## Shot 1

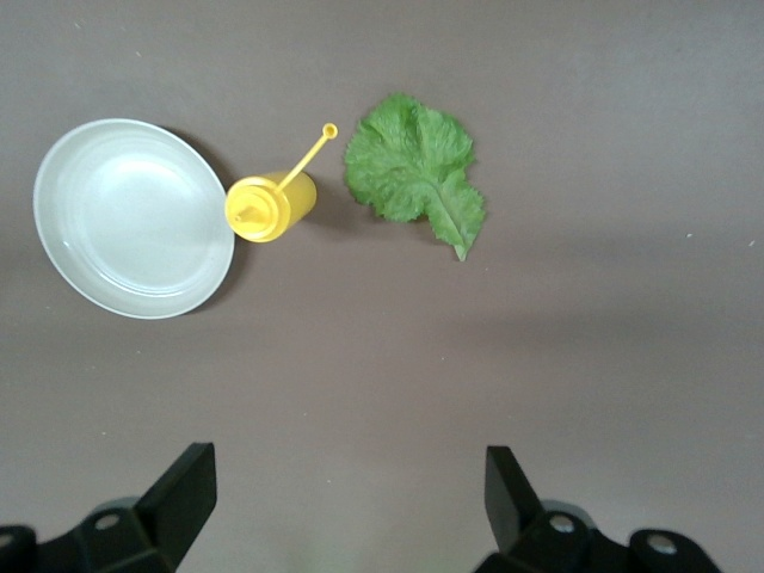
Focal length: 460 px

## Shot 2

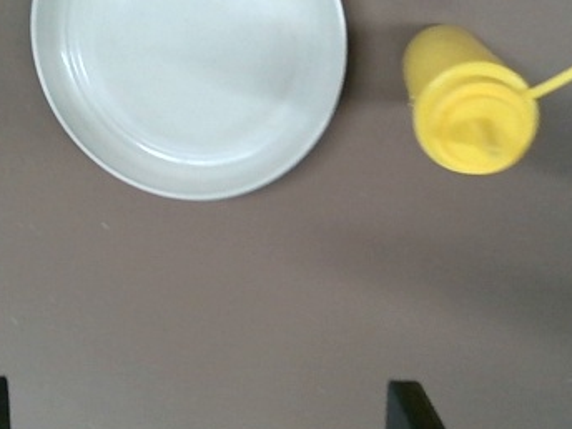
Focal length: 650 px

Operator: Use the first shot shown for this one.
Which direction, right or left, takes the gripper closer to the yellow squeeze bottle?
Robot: left
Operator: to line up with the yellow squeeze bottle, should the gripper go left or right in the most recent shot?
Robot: right
